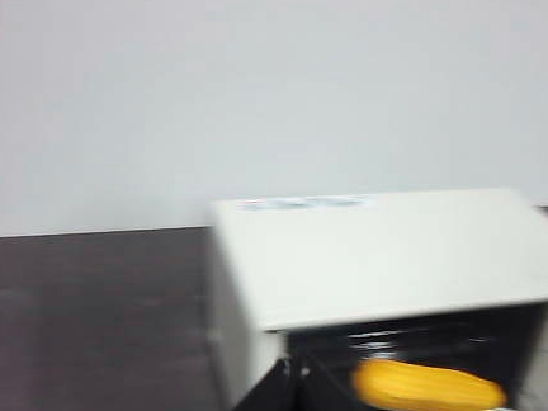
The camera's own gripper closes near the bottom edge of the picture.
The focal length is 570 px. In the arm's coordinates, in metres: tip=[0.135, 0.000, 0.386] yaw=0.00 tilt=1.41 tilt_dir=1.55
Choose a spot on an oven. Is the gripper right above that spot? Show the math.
Oven: pixel (388, 255)
Where the gripper would land: below the image
Error right in the image ≈ 0.098 m
Error up in the image ≈ 0.354 m
Image right, in the arm's axes = (cos(yaw), sin(yaw)) = (cos(0.00), sin(0.00)) = (1.000, 0.000)
Image up, in the arm's axes = (-sin(yaw), cos(yaw)) = (0.000, 1.000)
Move = error right · image right + error up · image up = 0.098 · (1.000, 0.000) + 0.354 · (0.000, 1.000) = (0.098, 0.354) m
Target = tip + move = (0.135, 0.000) + (0.098, 0.354) = (0.233, 0.354) m
Length of the move = √(0.098² + 0.354²) = 0.367 m
Lined up (within 0.02 m)? 0.367 ≥ 0.02, so no
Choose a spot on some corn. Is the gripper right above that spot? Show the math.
Corn: pixel (429, 388)
Where the gripper would land: below the image
Error right in the image ≈ 0.144 m
Error up in the image ≈ 0.294 m
Image right, in the arm's axes = (cos(yaw), sin(yaw)) = (cos(0.00), sin(0.00)) = (1.000, 0.000)
Image up, in the arm's axes = (-sin(yaw), cos(yaw)) = (0.000, 1.000)
Move = error right · image right + error up · image up = 0.144 · (1.000, 0.000) + 0.294 · (0.000, 1.000) = (0.144, 0.294) m
Target = tip + move = (0.135, 0.000) + (0.144, 0.294) = (0.279, 0.294) m
Length of the move = √(0.144² + 0.294²) = 0.327 m
Lined up (within 0.02 m)? 0.327 ≥ 0.02, so no
